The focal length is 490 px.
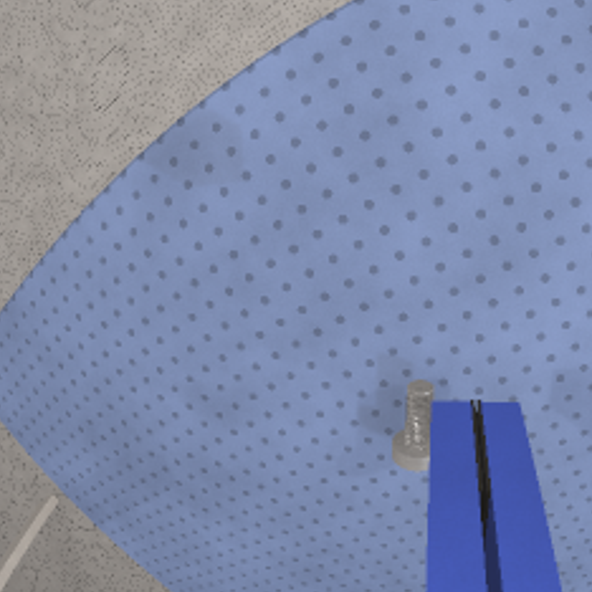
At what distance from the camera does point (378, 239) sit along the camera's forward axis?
192 millimetres

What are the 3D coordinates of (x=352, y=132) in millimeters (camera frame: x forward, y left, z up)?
(180, -19, 63)

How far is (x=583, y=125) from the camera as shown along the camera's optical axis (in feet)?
0.504

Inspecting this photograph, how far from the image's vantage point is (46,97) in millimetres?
1189

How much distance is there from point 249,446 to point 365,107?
0.569 feet

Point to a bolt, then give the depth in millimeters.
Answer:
(416, 438), 203 millimeters

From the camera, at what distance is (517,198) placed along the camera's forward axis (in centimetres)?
17.1

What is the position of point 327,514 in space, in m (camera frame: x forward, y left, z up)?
(0.256, -0.013, -0.122)

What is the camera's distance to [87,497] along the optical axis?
0.306m

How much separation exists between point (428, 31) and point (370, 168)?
57 millimetres

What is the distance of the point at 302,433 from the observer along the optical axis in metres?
0.237

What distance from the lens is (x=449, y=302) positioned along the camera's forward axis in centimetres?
19.3

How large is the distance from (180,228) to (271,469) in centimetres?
13.2

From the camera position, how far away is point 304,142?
18.6 centimetres
